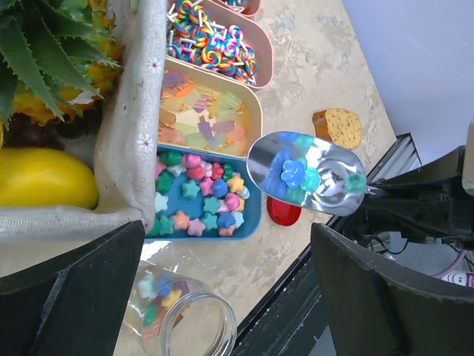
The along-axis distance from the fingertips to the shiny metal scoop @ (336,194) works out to 7.7 cm.
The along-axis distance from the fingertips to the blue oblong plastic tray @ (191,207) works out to 13.5 cm.
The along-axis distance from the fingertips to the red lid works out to 18.4 cm.
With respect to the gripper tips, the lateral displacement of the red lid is 7.9 cm to the right.
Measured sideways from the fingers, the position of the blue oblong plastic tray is 5.4 cm to the left.
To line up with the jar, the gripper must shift left.
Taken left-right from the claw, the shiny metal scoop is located 9.1 cm to the right.
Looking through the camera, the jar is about 21.9 cm away.
